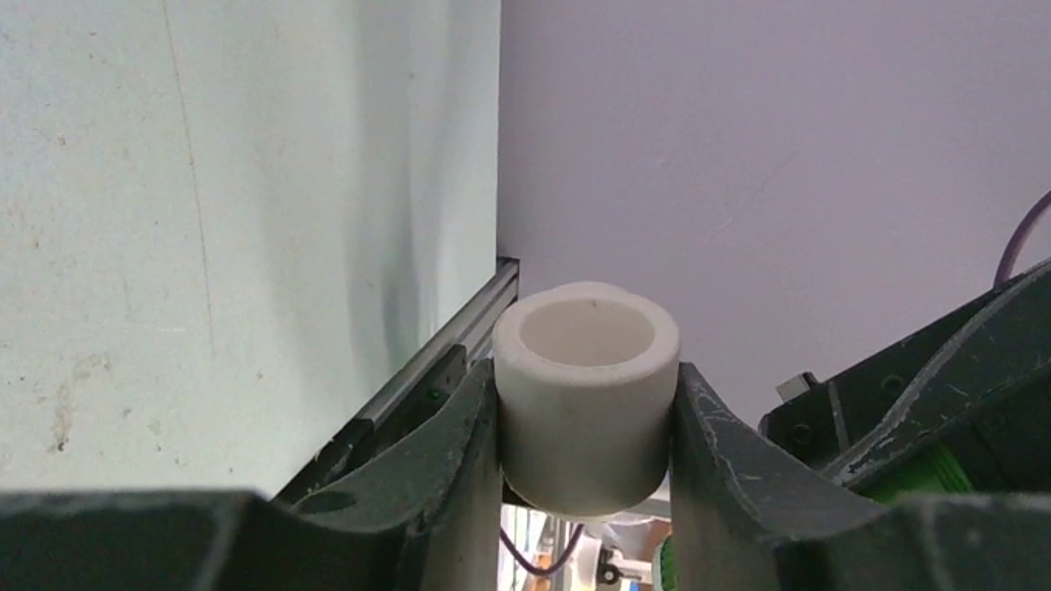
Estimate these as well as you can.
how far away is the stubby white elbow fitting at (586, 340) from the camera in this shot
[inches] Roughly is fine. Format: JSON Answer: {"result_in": 5}
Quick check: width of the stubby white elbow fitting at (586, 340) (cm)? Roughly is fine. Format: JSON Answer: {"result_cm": 3}
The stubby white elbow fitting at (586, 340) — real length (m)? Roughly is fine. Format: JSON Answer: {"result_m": 0.04}
